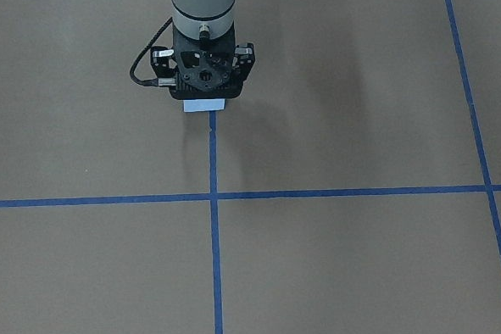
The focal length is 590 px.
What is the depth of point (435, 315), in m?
0.779
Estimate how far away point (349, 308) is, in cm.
77.9
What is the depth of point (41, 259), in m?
0.786
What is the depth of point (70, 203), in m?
0.818
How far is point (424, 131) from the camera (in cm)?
88.8
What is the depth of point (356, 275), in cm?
79.9
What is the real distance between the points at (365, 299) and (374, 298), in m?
0.012
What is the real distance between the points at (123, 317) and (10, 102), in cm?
36.4
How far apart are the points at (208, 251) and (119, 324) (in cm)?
14.7
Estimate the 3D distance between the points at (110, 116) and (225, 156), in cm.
18.3
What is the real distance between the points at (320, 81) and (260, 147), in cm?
14.9
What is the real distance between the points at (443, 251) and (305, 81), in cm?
32.1
